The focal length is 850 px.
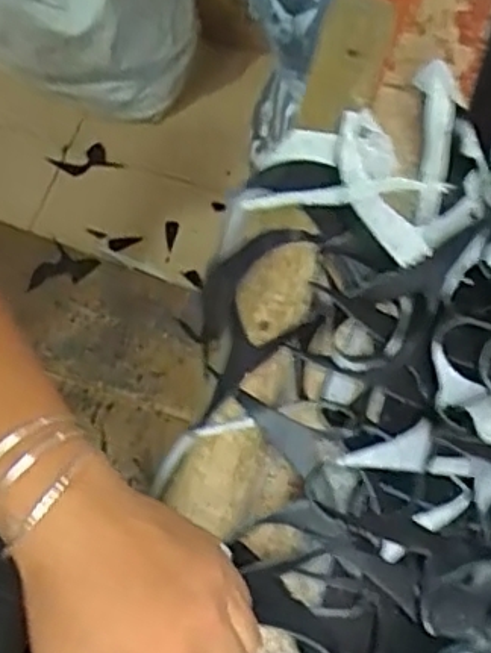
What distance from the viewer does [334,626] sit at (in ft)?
1.401

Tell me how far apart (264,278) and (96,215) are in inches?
48.15

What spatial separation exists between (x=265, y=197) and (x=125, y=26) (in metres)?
1.201

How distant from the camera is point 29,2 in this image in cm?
142.8

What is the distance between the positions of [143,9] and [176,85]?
5.43 inches

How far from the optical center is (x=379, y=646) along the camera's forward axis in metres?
0.426

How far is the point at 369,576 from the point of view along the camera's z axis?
43.8 cm

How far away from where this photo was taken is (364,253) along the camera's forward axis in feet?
1.614

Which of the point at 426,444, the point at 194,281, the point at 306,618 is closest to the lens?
the point at 306,618

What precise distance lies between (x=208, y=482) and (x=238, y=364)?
66mm

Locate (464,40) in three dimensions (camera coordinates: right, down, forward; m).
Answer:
(0.146, -0.190, 0.591)

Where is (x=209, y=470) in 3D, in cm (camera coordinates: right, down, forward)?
(-1.8, 7.3, 42.1)

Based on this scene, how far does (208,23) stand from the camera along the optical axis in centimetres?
164.0

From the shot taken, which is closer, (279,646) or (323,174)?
(279,646)

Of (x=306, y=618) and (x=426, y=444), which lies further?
(x=426, y=444)

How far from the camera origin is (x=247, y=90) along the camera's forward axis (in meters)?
1.650

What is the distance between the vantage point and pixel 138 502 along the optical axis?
372 mm

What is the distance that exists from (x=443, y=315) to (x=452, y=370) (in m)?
0.033

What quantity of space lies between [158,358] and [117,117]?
1.651ft

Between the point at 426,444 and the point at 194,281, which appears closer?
the point at 426,444

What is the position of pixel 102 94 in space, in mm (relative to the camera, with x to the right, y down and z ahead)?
(-267, -426, 1613)

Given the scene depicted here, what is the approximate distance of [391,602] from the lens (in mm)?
438

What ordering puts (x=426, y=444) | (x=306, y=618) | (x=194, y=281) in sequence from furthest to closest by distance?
(x=194, y=281) > (x=426, y=444) > (x=306, y=618)
